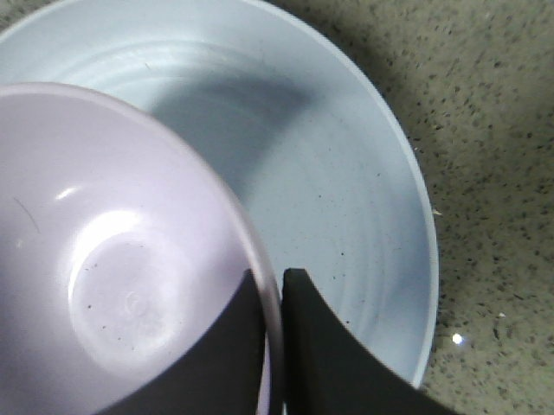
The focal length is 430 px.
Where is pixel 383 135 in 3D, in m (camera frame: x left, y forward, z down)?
(-0.039, 0.157, -0.022)

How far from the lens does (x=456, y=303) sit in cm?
17.7

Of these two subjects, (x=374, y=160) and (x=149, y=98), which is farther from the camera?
(x=149, y=98)

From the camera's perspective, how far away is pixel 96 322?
0.514 feet

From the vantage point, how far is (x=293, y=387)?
0.299 ft

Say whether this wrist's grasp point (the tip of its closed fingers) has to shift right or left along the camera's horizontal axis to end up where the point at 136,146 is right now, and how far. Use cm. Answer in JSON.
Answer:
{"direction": "left", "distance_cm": 4.2}

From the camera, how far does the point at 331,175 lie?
0.172 m

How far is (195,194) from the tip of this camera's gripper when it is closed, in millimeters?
42

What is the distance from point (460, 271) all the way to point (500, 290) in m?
0.017

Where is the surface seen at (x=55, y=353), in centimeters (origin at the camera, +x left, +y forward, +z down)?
(7.9, 15.3, 5.7)

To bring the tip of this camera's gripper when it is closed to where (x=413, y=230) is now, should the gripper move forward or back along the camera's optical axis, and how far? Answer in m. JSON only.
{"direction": "forward", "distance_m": 0.034}

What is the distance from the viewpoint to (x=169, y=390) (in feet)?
0.206

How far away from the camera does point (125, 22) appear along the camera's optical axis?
7.12 inches

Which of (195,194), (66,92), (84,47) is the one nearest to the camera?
(66,92)

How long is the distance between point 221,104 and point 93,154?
0.064m

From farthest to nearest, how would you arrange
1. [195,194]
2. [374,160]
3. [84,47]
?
1. [84,47]
2. [374,160]
3. [195,194]

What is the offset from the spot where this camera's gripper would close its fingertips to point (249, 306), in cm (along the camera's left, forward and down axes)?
(0.6, -2.7, -0.5)

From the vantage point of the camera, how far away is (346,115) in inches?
6.42

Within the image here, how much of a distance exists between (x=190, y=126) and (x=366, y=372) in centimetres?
14.0

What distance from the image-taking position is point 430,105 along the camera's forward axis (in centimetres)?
18.4

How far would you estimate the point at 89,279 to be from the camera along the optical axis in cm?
15.7

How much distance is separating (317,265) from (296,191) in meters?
0.032

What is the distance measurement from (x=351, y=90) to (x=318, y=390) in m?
0.116

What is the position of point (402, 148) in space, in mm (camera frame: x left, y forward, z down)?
(-45, 153, -16)

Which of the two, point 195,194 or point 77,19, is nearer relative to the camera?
point 195,194

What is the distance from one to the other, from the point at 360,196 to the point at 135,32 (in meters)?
0.117

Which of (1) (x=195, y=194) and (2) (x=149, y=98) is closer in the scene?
(1) (x=195, y=194)
